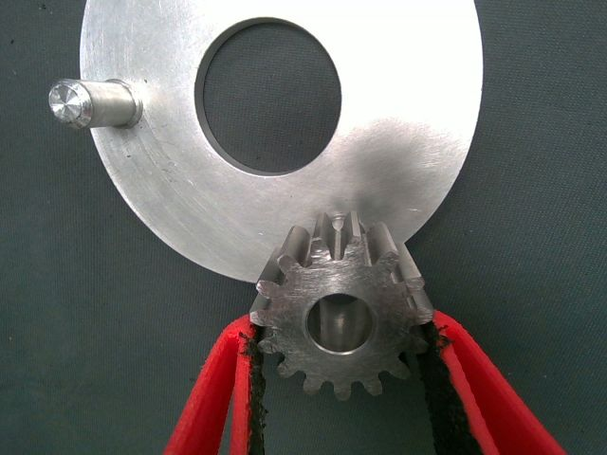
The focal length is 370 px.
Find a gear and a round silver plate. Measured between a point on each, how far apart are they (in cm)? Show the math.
Gear: pixel (346, 315), depth ≈ 9.1 cm
Round silver plate: pixel (408, 57), depth ≈ 10.9 cm
Difference in the image plane ≈ 7.6 cm
Depth difference = 10.9 − 9.1 = 1.8 cm
Straight-line distance = √(difference in the image plane² + depth difference²) = √(7.6² + 1.8²) = 7.8 cm
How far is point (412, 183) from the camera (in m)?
0.120
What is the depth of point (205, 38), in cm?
11.6
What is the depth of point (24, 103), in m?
0.138
